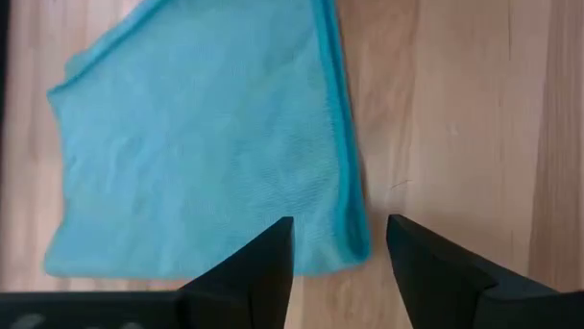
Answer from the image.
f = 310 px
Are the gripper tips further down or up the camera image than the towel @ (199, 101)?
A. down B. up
A
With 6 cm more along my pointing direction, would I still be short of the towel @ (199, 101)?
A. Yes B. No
A
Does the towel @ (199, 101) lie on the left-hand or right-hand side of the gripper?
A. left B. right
A
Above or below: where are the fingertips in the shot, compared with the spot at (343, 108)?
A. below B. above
A
